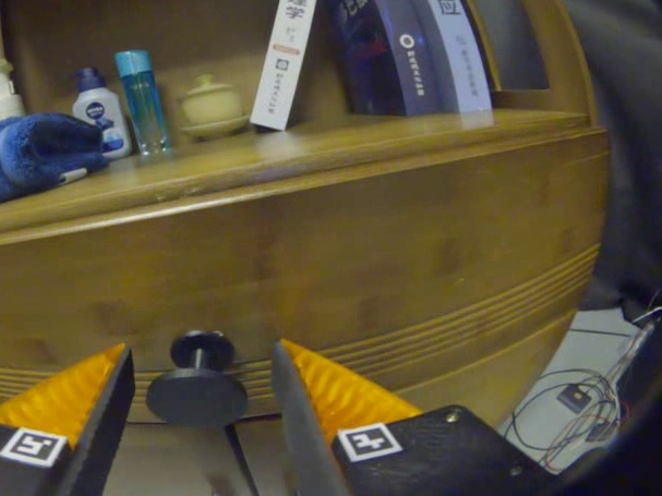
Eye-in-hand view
The drawer near <264, 265> is how far from the surface at <470, 39> (mm)? -> 258 mm
What's the straight distance from the surface at <370, 424> over to the surface at <88, 65> (mm)? -> 534 mm
Measure the surface at <89, 304> to the surface at <59, 68>, straight line. (Unit: mm) -> 454 mm
Camera-to-drawer near <264, 265> range (mm)? -> 139 mm
What's the z-distance of the surface at <89, 304> from the camera (mm)? -> 124 mm
how far the surface at <279, 55> from the surface at <448, 140>
(Unit: mm) -> 206 mm
In this picture, how far from the camera is the surface at <88, 65> (mm)? -> 340 mm
Estimate the camera's range to the surface at <470, 39>. (Unit: mm) -> 226 mm
